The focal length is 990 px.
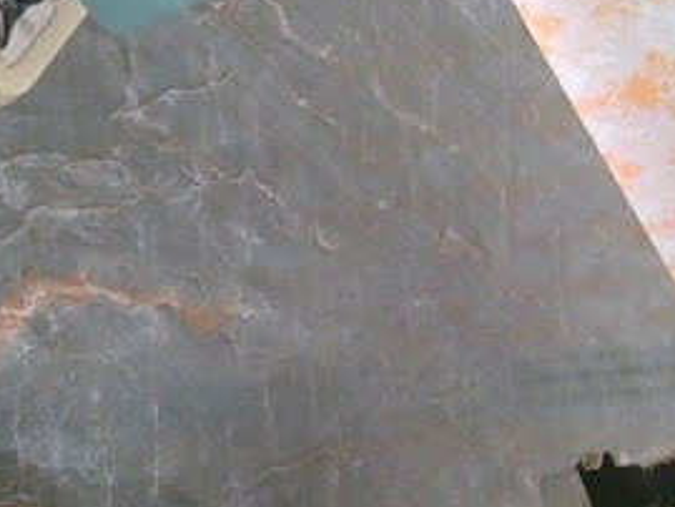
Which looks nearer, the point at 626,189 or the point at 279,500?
the point at 279,500

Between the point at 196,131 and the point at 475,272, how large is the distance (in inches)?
6.84

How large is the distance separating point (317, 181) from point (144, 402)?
10.7cm

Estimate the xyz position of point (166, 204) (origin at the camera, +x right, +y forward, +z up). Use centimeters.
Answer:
(-4.3, 24.4, 1.2)

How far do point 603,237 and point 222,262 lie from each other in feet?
1.147

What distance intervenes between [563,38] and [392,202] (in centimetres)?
25.4

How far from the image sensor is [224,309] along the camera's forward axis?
0.846ft

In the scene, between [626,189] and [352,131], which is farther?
[626,189]

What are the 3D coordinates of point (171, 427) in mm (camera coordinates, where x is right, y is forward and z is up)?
(-40, 233, -42)

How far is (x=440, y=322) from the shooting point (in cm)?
36.8

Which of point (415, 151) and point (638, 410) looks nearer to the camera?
point (415, 151)

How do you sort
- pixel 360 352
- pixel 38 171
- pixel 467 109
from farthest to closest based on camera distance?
1. pixel 467 109
2. pixel 360 352
3. pixel 38 171

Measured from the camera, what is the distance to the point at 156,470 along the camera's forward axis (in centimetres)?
22.6

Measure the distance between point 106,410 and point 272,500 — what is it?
0.218 feet

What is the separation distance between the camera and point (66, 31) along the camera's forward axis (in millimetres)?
205

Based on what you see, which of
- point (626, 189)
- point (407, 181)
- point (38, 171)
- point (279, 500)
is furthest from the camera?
point (626, 189)

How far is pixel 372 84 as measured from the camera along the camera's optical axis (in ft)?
1.145

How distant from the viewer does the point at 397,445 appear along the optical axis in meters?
0.327

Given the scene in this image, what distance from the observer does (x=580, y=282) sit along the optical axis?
1.703 ft

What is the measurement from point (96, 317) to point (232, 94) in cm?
8.6

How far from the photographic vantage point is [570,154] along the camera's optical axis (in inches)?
20.95

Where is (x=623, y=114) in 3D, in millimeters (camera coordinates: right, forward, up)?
(169, 609, 82)

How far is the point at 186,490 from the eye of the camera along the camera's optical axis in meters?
0.234
